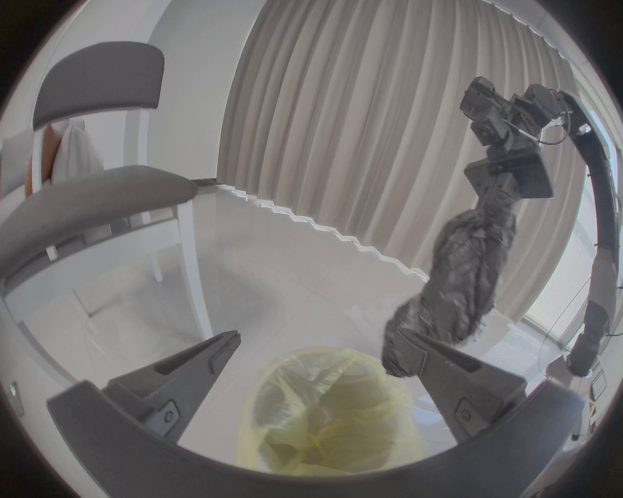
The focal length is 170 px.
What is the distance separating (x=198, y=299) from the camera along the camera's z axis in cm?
30.3

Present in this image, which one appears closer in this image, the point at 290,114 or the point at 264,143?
the point at 290,114

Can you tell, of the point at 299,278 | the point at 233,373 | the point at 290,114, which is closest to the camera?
the point at 233,373

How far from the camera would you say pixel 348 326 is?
60.6 centimetres

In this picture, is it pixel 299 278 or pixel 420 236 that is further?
pixel 420 236

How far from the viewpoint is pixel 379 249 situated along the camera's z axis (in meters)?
1.257

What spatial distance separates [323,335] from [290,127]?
4.978ft

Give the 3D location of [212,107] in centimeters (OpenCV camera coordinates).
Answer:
(-105.6, -151.7, 127.8)

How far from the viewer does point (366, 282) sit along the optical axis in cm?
89.4

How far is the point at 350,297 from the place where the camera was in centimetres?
75.9

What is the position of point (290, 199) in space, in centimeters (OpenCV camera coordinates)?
(-19.8, -47.4, 151.7)

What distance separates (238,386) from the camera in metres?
0.336

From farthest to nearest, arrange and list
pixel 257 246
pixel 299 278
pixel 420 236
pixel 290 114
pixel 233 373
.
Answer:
1. pixel 290 114
2. pixel 420 236
3. pixel 257 246
4. pixel 299 278
5. pixel 233 373

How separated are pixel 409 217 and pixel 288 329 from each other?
3.490 ft

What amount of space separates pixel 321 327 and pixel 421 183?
1.078 meters

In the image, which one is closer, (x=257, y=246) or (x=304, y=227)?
(x=257, y=246)

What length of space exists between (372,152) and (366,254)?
74.1 cm

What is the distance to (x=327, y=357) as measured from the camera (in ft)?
0.815

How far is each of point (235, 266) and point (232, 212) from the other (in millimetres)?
721

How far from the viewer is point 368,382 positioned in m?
0.232

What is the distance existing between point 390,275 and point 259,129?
5.478 feet

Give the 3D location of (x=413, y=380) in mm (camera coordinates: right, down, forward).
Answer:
(357, 455, 438)

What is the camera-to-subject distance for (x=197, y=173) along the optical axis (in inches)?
60.70
